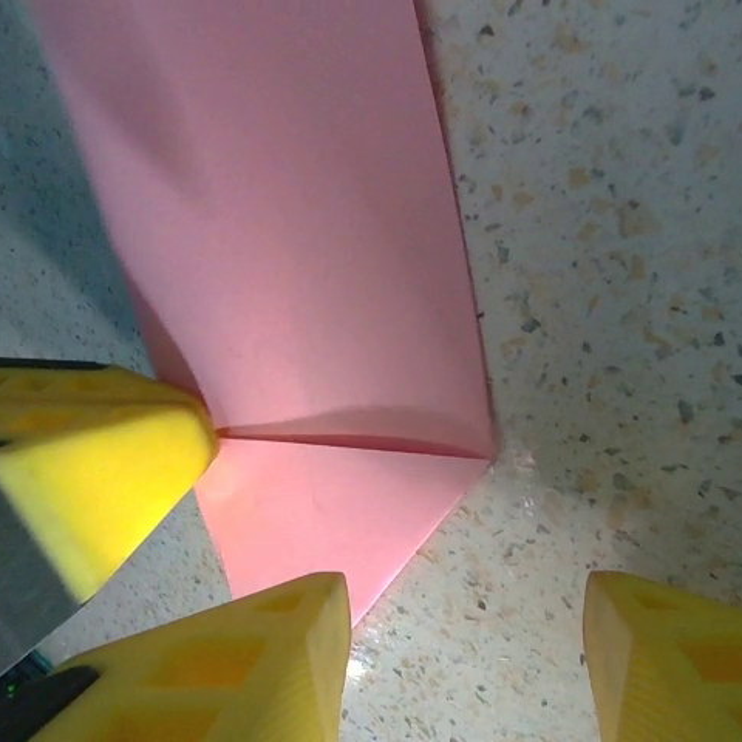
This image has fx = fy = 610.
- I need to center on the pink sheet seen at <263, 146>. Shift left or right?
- Left.
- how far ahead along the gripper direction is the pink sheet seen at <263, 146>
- 6.0 cm.
